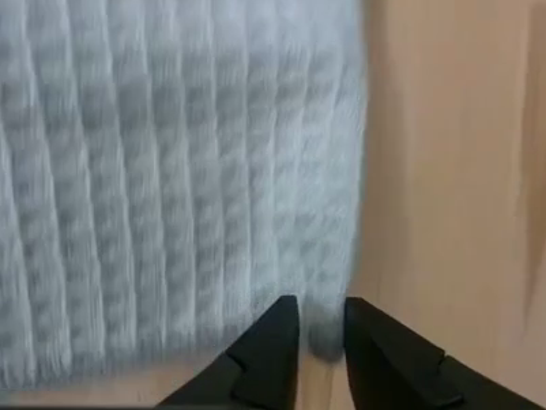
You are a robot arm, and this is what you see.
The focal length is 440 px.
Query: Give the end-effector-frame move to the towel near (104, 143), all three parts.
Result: You'd move 5.0 cm left, 4.4 cm up and 0.4 cm forward.
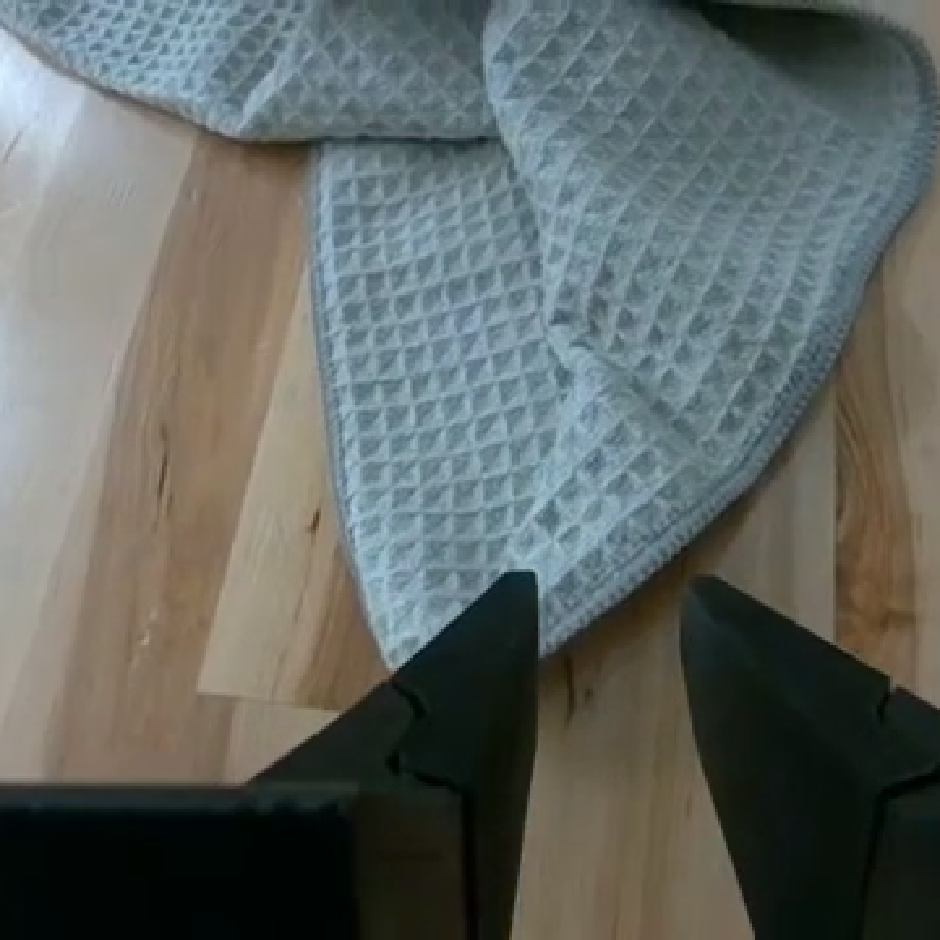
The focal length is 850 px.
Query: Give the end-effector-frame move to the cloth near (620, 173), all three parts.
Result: You'd move 1.1 cm right, 5.5 cm up and 12.4 cm forward.
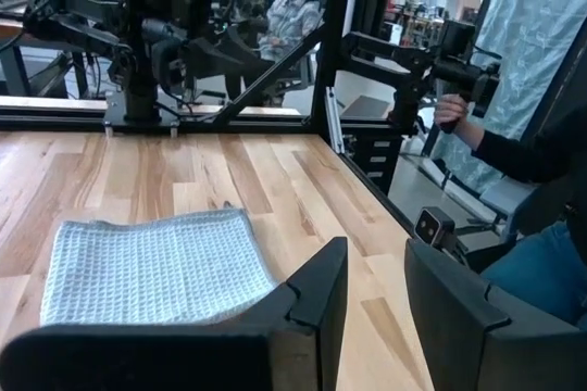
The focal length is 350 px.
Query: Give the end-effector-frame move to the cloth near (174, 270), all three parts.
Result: You'd move 20.1 cm left, 15.0 cm down and 23.8 cm forward.
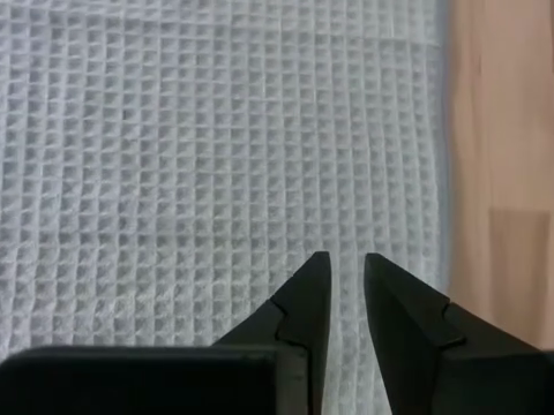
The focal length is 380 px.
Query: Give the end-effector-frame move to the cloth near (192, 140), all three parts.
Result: You'd move 6.2 cm left, 3.0 cm up and 6.2 cm forward.
